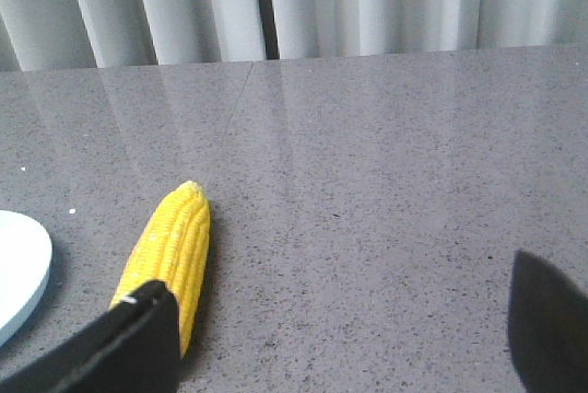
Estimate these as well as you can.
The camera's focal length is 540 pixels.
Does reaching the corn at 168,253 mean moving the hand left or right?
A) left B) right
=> A) left
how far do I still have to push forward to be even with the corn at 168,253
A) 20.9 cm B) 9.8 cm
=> A) 20.9 cm
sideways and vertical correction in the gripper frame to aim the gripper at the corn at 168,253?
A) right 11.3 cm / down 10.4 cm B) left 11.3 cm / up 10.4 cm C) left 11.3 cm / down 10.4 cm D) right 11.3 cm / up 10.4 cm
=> C) left 11.3 cm / down 10.4 cm
